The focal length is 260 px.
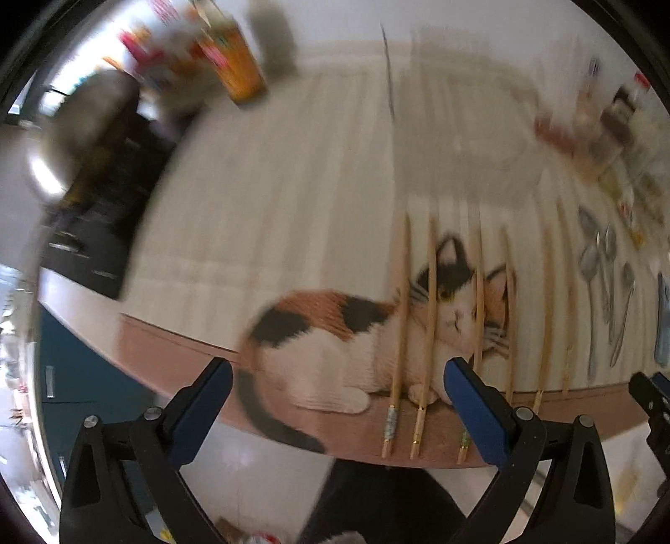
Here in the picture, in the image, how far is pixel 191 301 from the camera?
245 mm

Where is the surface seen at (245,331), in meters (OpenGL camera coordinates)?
(-0.086, -0.043, -0.227)

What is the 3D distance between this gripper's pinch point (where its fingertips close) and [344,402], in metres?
0.093

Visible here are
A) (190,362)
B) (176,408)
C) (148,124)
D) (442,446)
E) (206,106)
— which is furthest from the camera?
(206,106)

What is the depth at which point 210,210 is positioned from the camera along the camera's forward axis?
271 millimetres

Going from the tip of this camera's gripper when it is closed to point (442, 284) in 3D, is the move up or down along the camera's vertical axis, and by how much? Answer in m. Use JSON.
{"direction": "up", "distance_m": 0.035}

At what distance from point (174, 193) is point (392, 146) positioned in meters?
0.297

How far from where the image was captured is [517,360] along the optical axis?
0.181m

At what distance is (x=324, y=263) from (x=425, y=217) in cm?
10.5

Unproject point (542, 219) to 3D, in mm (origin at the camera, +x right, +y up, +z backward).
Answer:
(224, 72, -207)

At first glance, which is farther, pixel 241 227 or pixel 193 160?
pixel 193 160

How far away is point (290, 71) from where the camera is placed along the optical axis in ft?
1.101

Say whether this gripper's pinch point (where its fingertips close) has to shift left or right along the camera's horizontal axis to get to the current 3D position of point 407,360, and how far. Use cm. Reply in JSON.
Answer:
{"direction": "right", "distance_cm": 5.8}

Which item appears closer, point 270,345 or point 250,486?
point 270,345

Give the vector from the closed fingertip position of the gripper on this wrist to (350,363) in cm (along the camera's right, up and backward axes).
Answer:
(1.1, -3.1, -7.6)

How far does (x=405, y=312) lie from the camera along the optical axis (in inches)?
8.25

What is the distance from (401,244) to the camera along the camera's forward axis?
0.225 meters

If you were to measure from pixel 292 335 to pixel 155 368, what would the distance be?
0.595 feet

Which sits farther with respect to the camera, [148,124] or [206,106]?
[206,106]

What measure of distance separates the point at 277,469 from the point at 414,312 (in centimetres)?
109.2

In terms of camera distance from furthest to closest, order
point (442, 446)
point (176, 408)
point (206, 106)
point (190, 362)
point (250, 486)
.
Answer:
point (250, 486) > point (206, 106) > point (190, 362) > point (442, 446) > point (176, 408)

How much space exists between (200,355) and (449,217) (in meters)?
0.283

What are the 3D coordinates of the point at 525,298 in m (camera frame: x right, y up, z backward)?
(0.177, -0.012, -0.193)

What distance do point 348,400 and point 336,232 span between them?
5.92 inches

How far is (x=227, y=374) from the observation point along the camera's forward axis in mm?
102

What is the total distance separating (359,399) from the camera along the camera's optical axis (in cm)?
19.7

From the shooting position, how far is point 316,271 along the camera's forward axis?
0.231 m
